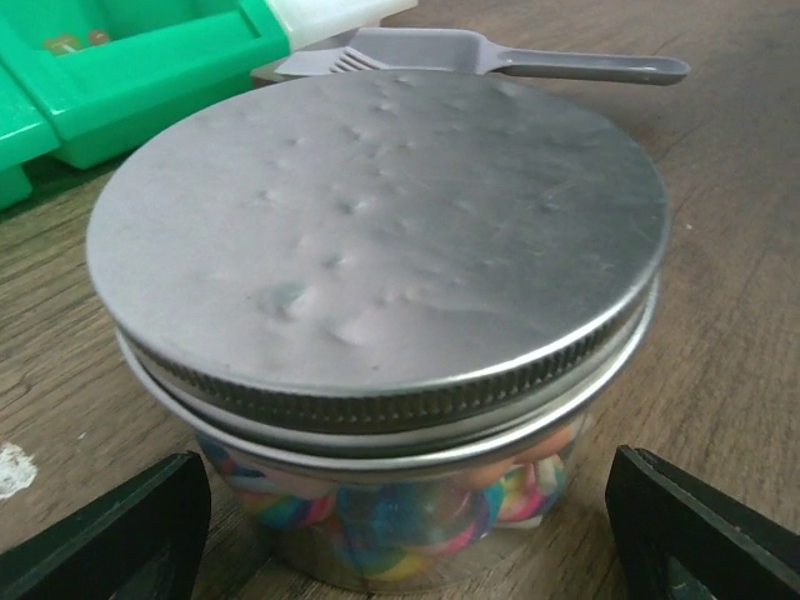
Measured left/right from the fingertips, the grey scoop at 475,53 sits 3.7 cm right.
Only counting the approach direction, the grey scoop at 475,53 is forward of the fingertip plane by 21.9 cm.
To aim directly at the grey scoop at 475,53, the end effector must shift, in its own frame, up.
